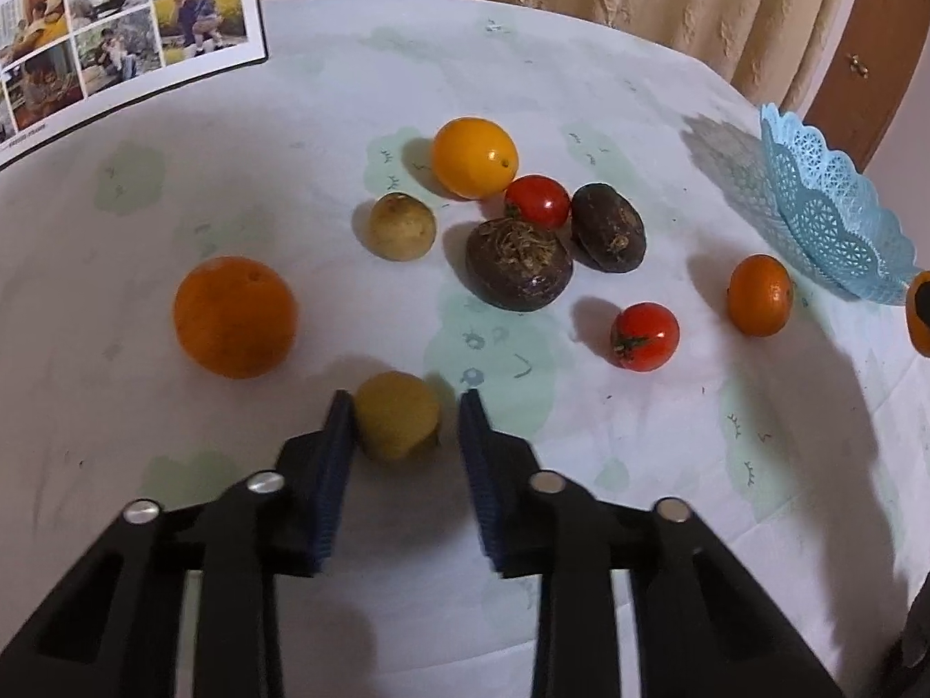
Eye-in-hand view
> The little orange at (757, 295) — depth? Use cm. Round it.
It's 14 centimeters away.
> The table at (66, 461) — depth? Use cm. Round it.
It's 11 centimeters away.
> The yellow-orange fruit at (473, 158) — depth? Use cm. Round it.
It's 17 centimeters away.
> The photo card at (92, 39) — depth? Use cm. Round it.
It's 20 centimeters away.
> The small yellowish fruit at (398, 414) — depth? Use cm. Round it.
It's 11 centimeters away.
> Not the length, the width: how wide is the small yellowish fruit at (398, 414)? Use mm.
I'd say 24 millimeters.
